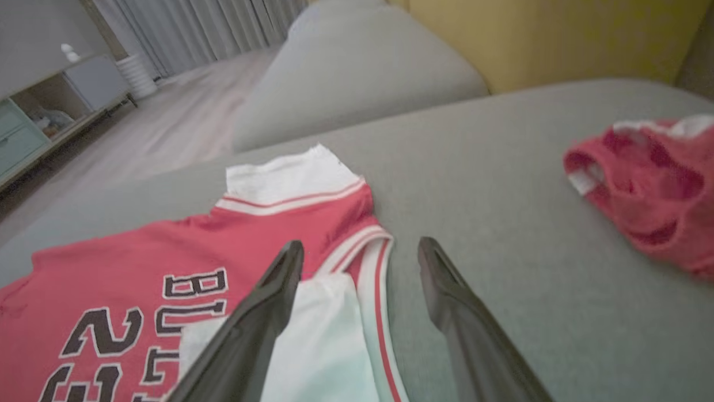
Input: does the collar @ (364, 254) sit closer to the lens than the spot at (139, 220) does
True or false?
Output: true
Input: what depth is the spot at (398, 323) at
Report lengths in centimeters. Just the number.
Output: 17.8
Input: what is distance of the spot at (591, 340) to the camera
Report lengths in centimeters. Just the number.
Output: 14.9
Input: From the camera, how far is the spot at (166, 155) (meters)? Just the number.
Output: 1.568
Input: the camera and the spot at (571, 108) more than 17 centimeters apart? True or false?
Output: true
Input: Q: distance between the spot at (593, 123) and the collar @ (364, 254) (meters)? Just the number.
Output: 0.283
